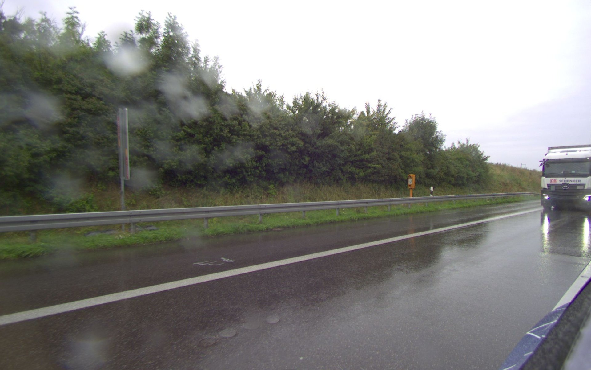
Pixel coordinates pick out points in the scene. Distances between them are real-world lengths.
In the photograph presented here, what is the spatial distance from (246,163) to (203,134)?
90.3 inches

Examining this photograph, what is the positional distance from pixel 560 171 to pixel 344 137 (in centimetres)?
1342

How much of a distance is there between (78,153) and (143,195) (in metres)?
2.55

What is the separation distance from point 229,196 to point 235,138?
2.56m

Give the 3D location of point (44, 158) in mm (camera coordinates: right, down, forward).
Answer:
(-7801, -681, 9656)

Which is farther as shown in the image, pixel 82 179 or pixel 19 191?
pixel 82 179

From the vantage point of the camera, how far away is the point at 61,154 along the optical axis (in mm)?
10477

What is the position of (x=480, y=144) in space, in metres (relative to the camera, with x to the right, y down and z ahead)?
(21.20, -3.99, 34.27)

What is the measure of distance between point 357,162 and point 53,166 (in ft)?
54.0

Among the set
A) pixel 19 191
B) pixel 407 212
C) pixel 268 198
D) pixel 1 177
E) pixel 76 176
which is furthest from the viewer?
pixel 407 212

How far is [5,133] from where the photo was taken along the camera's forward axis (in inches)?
382

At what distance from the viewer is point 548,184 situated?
1905 centimetres

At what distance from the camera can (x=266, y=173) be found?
660 inches

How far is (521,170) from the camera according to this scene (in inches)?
2169

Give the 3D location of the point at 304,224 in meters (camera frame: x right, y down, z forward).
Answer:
(0.46, 1.48, 11.06)

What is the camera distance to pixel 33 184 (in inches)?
393

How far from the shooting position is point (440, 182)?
28202 mm

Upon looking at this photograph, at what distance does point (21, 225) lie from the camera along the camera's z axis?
21.2 ft

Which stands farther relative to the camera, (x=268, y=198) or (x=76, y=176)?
(x=268, y=198)

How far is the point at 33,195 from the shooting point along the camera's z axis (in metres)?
9.92

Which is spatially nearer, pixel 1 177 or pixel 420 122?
pixel 1 177

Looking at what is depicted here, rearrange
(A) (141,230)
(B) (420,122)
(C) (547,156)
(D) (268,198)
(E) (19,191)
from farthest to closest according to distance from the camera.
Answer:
(B) (420,122) → (C) (547,156) → (D) (268,198) → (E) (19,191) → (A) (141,230)

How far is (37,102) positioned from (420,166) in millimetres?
21641
